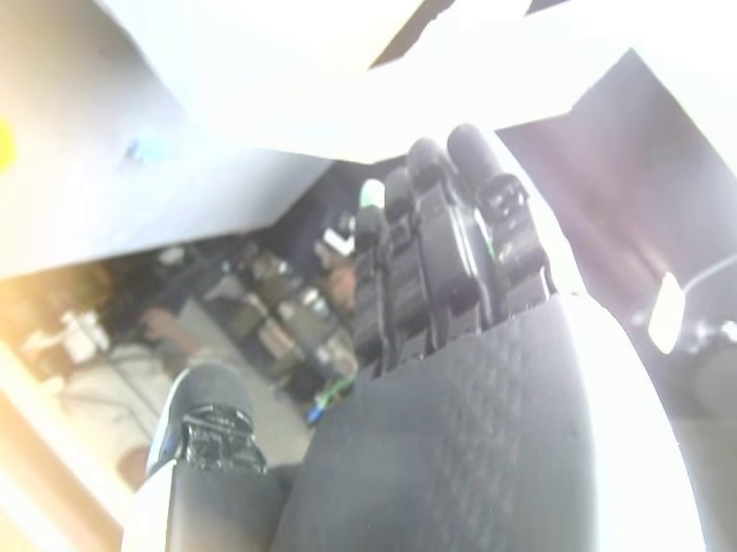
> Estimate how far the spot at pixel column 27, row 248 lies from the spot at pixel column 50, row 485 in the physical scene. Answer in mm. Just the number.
312
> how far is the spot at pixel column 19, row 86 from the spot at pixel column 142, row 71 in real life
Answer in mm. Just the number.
80
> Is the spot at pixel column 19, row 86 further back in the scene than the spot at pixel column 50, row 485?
no
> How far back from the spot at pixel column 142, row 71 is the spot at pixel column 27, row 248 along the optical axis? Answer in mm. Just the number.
71
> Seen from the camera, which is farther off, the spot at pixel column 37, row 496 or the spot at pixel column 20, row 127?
spot at pixel column 37, row 496
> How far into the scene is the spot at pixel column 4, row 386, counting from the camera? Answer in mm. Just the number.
491
